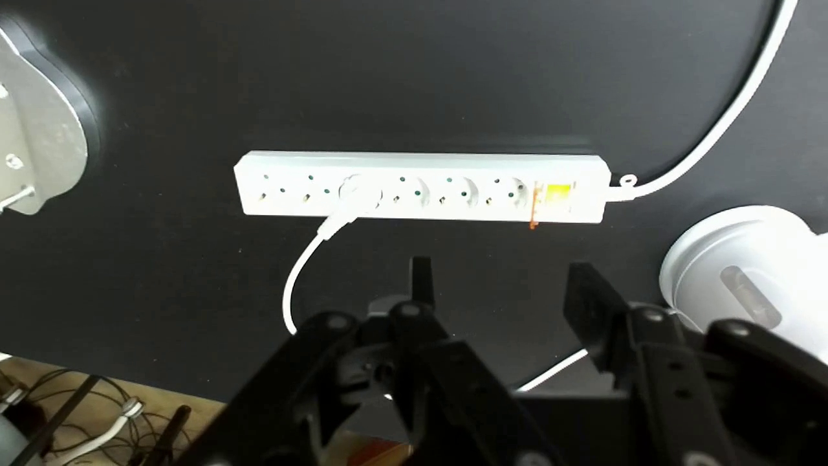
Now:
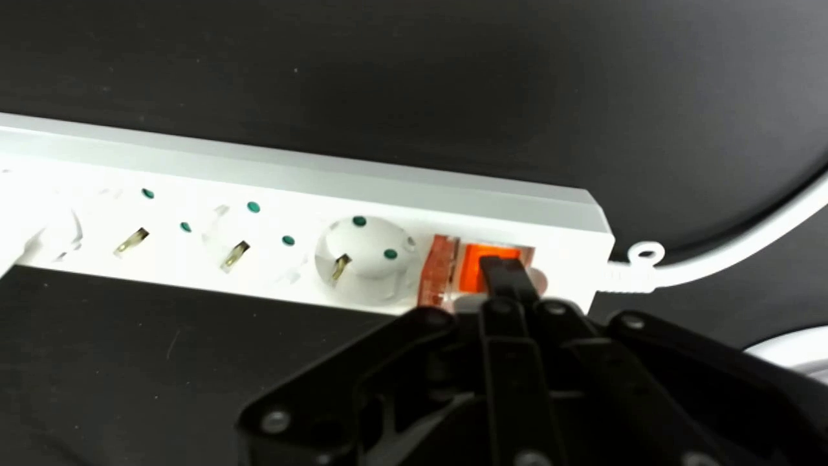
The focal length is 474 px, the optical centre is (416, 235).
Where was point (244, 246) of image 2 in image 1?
[443, 198]
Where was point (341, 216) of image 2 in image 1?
[489, 180]
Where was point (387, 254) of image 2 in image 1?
[509, 194]
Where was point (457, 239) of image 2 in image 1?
[542, 182]
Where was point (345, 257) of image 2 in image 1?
[490, 198]
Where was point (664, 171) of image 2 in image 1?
[633, 142]
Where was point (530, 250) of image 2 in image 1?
[574, 183]
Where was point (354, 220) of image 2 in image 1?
[494, 181]
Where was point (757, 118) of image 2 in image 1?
[671, 113]
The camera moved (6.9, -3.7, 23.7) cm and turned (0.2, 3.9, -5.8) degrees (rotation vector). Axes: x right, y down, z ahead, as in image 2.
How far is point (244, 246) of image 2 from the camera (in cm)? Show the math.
Match in image 1: (443, 198)
Lens distortion: small
Corrected for the turn = (443, 198) rotated by (-0.2, -3.9, 5.8) degrees = (414, 201)
Parallax in x = 414 - 244 = 170 px
Pixels from centre = 414 - 416 = -2 px
Depth = (focal length * move right - pixels from centre * move ahead) / parallax = (474 * 6.9 - (-2) * 23.7) / 170 = (3270.6 - (-47.4)) / 170 = 3318 / 170 = 19.5 cm
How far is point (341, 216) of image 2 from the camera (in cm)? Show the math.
Match in image 1: (489, 180)
Lens distortion: small
Corrected for the turn = (489, 180) rotated by (-0.2, -3.9, 5.8) degrees = (461, 188)
Parallax in x = 461 - 341 = 120 px
Pixels from centre = 461 - 416 = 45 px
Depth = (focal length * move right - pixels from centre * move ahead) / parallax = (474 * 6.9 - 45 * 23.7) / 120 = (3270.6 - 1066.5) / 120 = 2204.1 / 120 = 18.4 cm
